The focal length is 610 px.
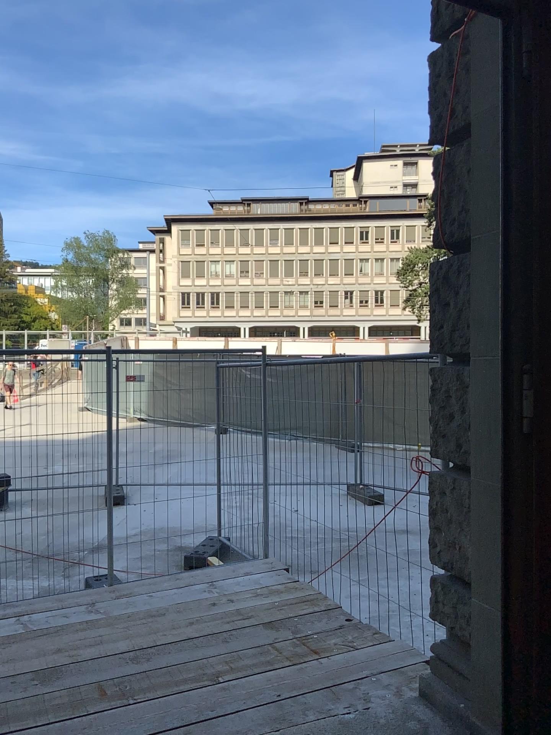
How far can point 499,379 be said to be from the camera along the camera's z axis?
2090mm

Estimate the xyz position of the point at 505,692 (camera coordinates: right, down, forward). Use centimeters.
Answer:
(81, 117, 215)

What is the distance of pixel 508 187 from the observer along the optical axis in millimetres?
2102

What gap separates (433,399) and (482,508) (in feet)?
2.40

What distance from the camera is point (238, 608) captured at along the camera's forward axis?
13.1 ft

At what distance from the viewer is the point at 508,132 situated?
2.13m

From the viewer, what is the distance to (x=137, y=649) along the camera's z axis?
3.45m

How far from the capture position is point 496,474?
6.97ft

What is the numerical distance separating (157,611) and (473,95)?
3463 millimetres

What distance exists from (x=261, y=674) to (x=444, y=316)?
2064 millimetres

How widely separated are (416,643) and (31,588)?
2780mm

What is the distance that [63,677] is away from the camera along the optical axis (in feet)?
10.3

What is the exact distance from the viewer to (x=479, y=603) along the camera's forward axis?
2.41 meters

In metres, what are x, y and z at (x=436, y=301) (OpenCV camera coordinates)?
(0.76, -0.27, 2.88)

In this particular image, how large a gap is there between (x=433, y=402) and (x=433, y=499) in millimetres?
477

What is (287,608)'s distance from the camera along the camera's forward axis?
4008mm

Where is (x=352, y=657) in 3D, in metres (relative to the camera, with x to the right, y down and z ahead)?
(0.43, 1.62, 3.32)
